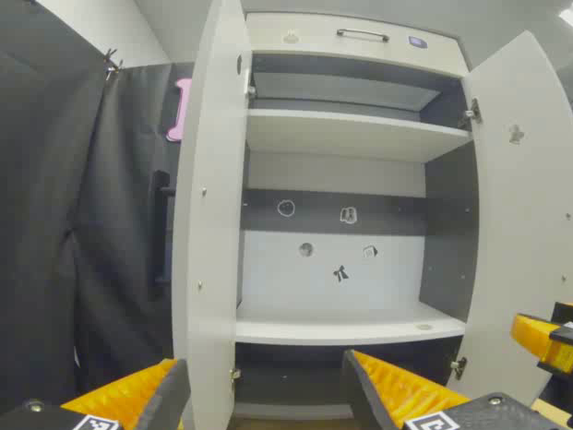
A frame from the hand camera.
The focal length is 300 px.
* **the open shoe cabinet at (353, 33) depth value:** 22 inches
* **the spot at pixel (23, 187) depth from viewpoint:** 27 inches
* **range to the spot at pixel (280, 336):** 18 inches
